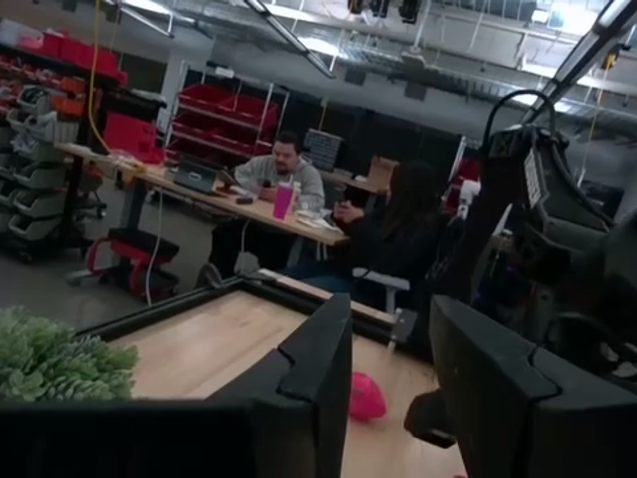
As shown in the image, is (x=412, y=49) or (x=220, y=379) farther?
(x=412, y=49)

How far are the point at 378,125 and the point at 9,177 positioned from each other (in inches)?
135.45

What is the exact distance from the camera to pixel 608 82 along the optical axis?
3.769m

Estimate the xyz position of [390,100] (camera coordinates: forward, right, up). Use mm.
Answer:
(4918, 840, 1602)

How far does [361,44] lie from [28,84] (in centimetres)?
317.6

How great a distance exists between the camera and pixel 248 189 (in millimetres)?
3030

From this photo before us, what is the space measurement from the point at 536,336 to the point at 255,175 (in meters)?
2.869

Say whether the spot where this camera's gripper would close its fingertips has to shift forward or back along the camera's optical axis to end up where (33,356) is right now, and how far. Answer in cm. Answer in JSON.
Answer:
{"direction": "forward", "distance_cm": 15.0}

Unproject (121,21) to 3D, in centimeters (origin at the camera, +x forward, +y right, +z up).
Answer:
(500.6, -220.6, 244.2)

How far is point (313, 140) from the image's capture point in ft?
15.298

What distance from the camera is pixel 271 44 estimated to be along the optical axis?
5130 millimetres

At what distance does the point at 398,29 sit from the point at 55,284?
3645 mm

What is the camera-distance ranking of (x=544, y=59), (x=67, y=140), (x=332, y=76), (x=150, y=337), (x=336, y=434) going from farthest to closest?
(x=332, y=76)
(x=544, y=59)
(x=67, y=140)
(x=150, y=337)
(x=336, y=434)

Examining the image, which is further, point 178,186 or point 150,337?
point 178,186

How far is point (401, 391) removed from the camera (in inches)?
24.59

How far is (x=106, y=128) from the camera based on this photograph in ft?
10.288

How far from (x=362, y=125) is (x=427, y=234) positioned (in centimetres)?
324.5

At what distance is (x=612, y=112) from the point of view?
13.897ft

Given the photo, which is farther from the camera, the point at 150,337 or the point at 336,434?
the point at 150,337

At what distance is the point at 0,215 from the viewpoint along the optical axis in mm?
3148

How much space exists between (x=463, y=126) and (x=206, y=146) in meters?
2.823

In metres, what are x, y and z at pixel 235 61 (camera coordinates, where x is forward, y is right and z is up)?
(5.205, -0.976, 2.107)

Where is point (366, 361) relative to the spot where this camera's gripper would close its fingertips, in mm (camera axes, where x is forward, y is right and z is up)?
(587, 61, -180)

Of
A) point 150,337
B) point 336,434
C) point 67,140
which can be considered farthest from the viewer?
point 67,140

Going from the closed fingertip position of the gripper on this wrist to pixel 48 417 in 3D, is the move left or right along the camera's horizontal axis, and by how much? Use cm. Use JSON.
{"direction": "left", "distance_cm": 4.1}

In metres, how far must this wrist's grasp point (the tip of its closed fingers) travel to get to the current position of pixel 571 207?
0.318

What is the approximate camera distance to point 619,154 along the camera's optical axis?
14.814ft
